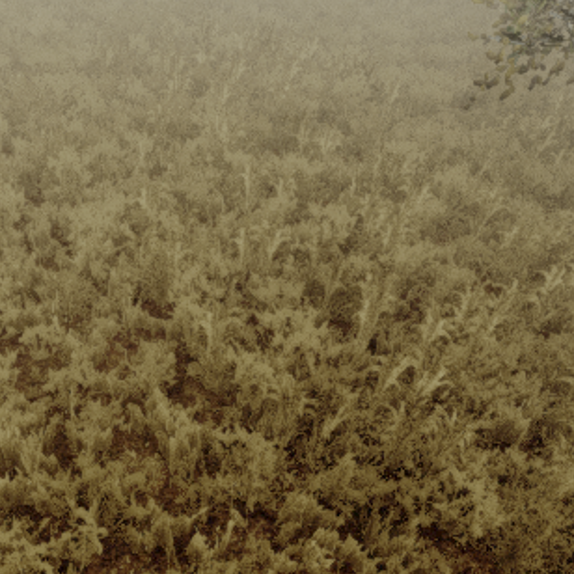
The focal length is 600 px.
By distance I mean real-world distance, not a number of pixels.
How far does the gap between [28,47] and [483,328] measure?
8.79 meters

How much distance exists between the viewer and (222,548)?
3.88 metres

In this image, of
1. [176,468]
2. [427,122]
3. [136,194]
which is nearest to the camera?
[176,468]

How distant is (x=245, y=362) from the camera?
15.3 feet

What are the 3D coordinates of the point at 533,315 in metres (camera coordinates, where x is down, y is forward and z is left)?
(0.34, 6.43, -2.36)

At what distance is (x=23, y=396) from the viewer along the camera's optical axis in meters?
4.44

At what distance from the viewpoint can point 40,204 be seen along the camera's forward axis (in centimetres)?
704

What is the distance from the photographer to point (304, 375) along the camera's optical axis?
200 inches

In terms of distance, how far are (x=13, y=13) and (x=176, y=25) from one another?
2993 millimetres

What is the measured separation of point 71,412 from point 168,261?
1.90 meters

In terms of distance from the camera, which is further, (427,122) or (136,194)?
(427,122)

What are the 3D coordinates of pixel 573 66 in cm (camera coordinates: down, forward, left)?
(-433, 1385, -555)

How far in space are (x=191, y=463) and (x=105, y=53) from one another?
7.70 meters

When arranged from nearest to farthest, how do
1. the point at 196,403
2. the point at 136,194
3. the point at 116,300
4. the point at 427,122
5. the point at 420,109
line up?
the point at 196,403 → the point at 116,300 → the point at 136,194 → the point at 427,122 → the point at 420,109

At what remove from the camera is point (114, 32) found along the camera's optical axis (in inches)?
439

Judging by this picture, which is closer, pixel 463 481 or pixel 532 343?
pixel 463 481

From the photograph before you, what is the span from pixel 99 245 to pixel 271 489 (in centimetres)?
320

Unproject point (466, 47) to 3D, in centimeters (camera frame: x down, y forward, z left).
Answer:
(-494, 1413, -359)

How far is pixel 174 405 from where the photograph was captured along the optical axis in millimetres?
4960

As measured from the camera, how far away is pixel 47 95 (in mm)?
8566

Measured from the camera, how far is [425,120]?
33.5 feet

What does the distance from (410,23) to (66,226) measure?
1127 centimetres

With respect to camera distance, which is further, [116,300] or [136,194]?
[136,194]
